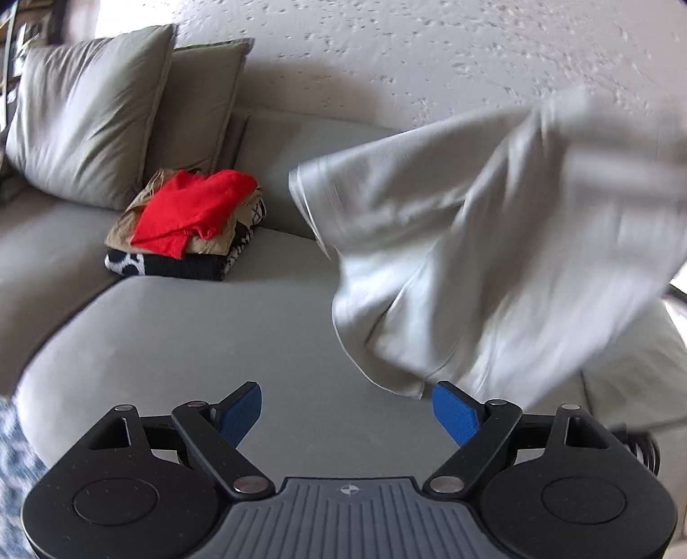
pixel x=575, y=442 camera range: 7 cm
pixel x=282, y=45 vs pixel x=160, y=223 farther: pixel x=282, y=45
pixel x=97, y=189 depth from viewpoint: 62 cm
